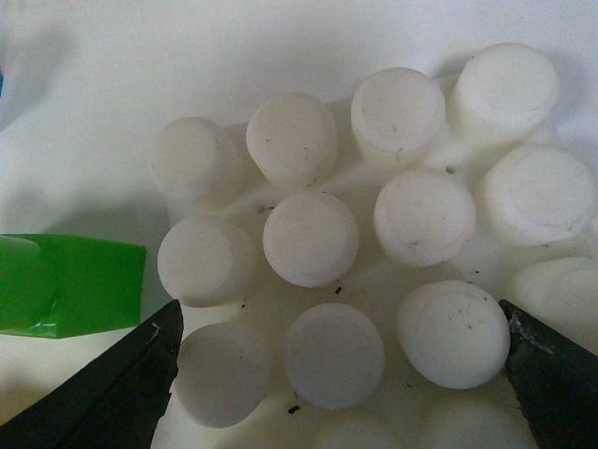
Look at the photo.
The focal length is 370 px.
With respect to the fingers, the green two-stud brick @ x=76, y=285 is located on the left.
